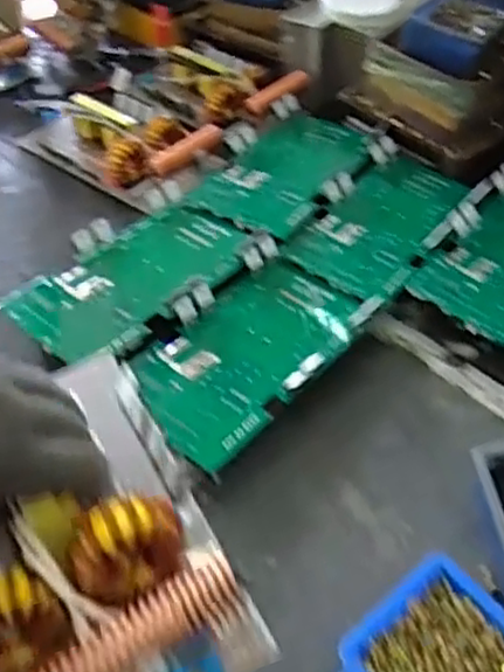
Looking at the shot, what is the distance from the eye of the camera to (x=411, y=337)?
76.8cm

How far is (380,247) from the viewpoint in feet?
2.625

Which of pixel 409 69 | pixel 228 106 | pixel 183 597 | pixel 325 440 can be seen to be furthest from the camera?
pixel 228 106

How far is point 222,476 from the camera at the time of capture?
64.3 cm

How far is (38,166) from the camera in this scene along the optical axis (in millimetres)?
936

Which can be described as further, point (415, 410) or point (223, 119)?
point (223, 119)

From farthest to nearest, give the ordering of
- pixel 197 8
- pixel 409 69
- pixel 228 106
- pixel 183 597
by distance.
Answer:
pixel 197 8 > pixel 228 106 > pixel 409 69 > pixel 183 597

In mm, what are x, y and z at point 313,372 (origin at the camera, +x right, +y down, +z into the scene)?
(52, 28, 667)

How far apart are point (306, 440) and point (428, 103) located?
1.395ft

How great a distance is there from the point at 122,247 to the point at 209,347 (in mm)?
154

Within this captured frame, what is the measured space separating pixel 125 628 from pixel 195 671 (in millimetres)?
39

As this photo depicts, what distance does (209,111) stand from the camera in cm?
95.5

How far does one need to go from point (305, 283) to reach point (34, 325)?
0.248m

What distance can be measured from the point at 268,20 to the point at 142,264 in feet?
1.421

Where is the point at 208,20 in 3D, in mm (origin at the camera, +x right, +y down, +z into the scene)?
(-61, -435, 1053)

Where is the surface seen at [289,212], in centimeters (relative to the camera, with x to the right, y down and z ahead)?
(3.9, -13.0, 81.8)

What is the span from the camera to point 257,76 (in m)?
0.986

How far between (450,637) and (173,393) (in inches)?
10.80

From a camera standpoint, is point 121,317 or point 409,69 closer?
point 121,317

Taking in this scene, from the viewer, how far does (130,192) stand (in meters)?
0.871

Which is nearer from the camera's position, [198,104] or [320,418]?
[320,418]

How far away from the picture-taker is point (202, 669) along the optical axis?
0.357 metres

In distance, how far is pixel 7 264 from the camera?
810mm
